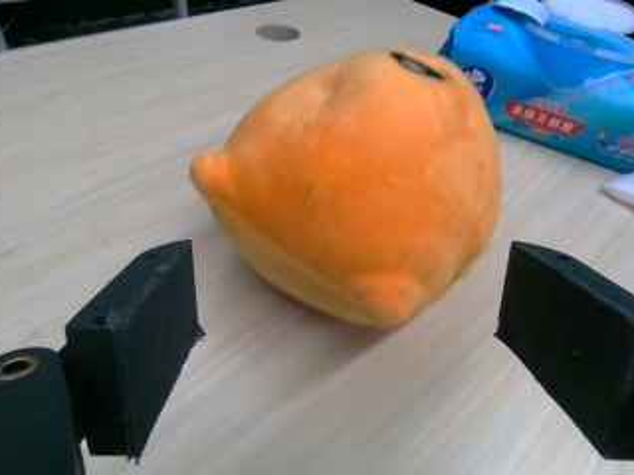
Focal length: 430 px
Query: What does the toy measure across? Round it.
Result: about 0.13 meters
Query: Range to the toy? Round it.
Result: about 0.16 meters
